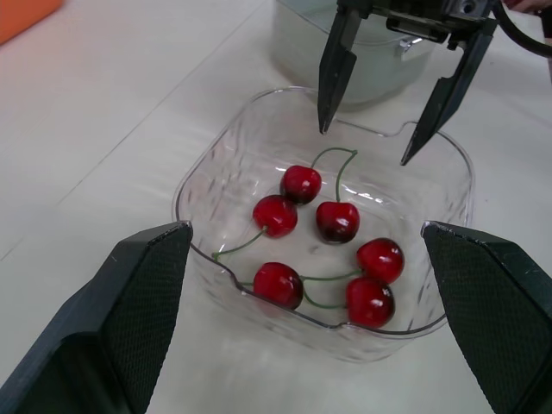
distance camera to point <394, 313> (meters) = 0.223
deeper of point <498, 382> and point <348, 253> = point <348, 253>
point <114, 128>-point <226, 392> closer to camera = point <226, 392>
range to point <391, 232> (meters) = 0.263
